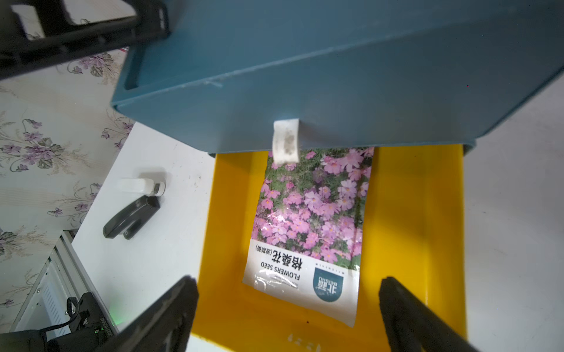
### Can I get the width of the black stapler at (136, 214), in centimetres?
~4.7 cm

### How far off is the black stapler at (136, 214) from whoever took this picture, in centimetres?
~37.4 cm

